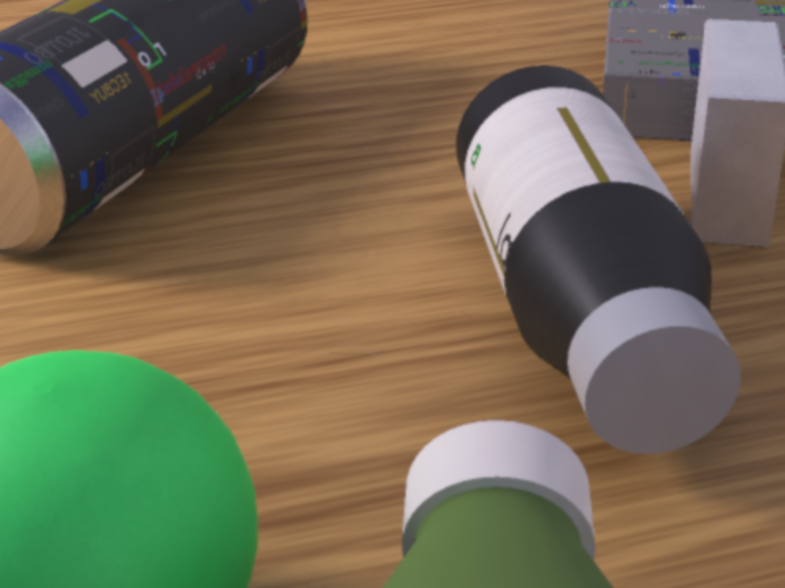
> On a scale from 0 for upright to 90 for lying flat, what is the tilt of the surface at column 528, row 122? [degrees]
66
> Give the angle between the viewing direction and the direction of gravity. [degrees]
57
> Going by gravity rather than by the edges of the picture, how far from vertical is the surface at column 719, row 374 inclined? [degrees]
0
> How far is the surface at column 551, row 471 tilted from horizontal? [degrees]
32
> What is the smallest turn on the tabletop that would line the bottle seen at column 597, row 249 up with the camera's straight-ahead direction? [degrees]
6
